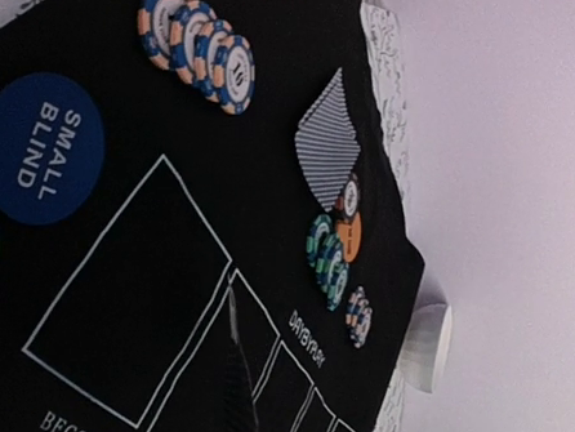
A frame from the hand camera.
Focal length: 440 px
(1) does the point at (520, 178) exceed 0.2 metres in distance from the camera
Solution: yes
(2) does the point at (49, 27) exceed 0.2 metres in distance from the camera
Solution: no
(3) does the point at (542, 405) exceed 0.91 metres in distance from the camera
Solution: no
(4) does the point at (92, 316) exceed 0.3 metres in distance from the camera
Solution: no
